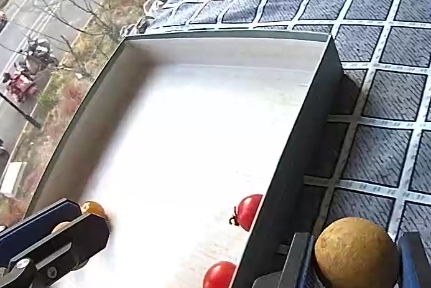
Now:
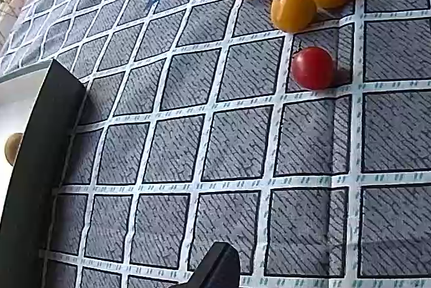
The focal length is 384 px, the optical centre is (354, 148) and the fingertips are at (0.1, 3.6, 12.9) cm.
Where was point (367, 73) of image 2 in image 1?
out of view
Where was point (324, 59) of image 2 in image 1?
out of view
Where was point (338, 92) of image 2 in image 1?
out of view
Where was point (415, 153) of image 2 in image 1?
out of view
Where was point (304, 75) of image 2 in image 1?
out of view
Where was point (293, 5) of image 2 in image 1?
out of view
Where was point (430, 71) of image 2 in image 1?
out of view
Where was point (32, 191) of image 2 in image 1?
[294, 176]
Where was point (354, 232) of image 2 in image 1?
out of view
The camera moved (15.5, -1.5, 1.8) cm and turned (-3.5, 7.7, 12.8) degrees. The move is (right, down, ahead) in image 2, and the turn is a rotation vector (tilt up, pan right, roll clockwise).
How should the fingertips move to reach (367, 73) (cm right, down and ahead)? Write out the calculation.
In image 1: out of view, so can't triangulate
Estimated depth ≈ 17.5 cm
Right of the camera = (x − centre x) × depth ÷ focal length = (367 − 354) × 17.5 ÷ 384 = 0.6 cm
Down from the camera = (y − centre y) × depth ÷ focal length = (73 − 148) × 17.5 ÷ 384 = -3.4 cm
Offset = (right, down, depth) − fingertips = (0.6, -3.4, 17.5) − (0.1, 3.6, 12.9) = (0.5, -7.0, 4.6) cm
Between the fingers? no
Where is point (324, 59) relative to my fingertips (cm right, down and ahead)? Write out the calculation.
In image 1: out of view, so can't triangulate
Estimated depth ≈ 16.9 cm
Right of the camera = (x − centre x) × depth ÷ focal length = (324 − 354) × 16.9 ÷ 384 = -1.3 cm
Down from the camera = (y − centre y) × depth ÷ focal length = (59 − 148) × 16.9 ÷ 384 = -3.9 cm
Offset = (right, down, depth) − fingertips = (-1.3, -3.9, 16.9) − (0.1, 3.6, 12.9) = (-1.4, -7.5, 4.0) cm
Between the fingers? no
